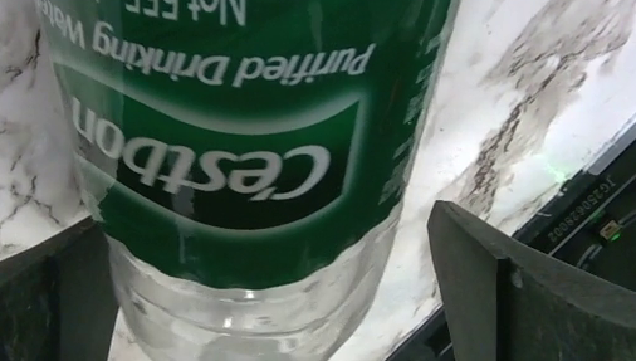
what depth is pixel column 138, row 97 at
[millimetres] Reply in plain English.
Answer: The camera sees pixel column 138, row 97 at a depth of 89 mm.
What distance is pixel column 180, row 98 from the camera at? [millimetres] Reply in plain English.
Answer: The camera sees pixel column 180, row 98 at a depth of 87 mm.
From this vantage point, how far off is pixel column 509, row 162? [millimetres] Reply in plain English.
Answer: Pixel column 509, row 162 appears at a camera distance of 187 mm.
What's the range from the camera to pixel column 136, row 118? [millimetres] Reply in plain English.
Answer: Pixel column 136, row 118 appears at a camera distance of 92 mm.
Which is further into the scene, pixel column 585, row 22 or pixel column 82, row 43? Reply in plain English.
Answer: Given pixel column 585, row 22 and pixel column 82, row 43, the farther one from the lens is pixel column 585, row 22.
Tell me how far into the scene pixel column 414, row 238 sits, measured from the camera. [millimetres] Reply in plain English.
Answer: The z-distance from the camera to pixel column 414, row 238 is 200 mm.
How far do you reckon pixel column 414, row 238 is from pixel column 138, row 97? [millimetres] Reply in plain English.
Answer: Taking depth into account, pixel column 414, row 238 and pixel column 138, row 97 are 133 mm apart.
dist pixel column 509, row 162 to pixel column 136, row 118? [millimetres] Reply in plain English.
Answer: distance from pixel column 509, row 162 to pixel column 136, row 118 is roughly 135 mm
